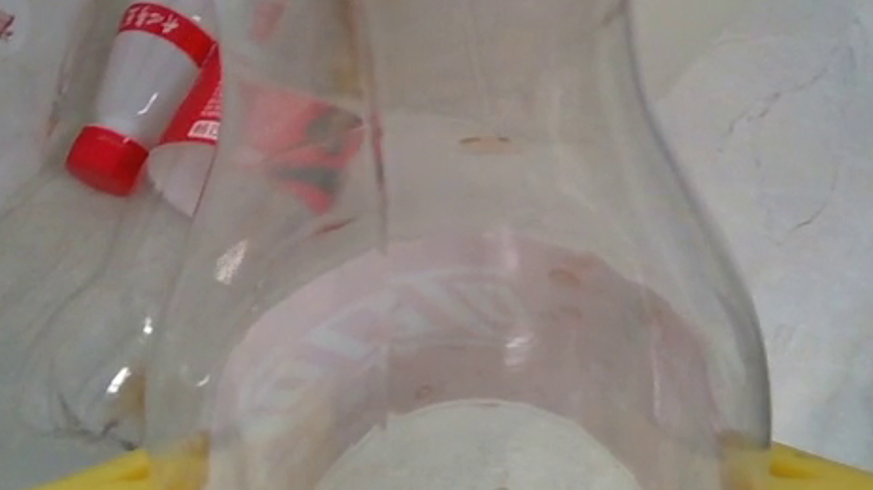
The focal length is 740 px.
Suppose you stand behind the camera facing the same way. Which shoulder, right or left, is the red cap at pixel 108,161 closer to?
left
If you push the red cap at pixel 108,161 toward the centre of the photo, on which side of it are you, right or left?
left
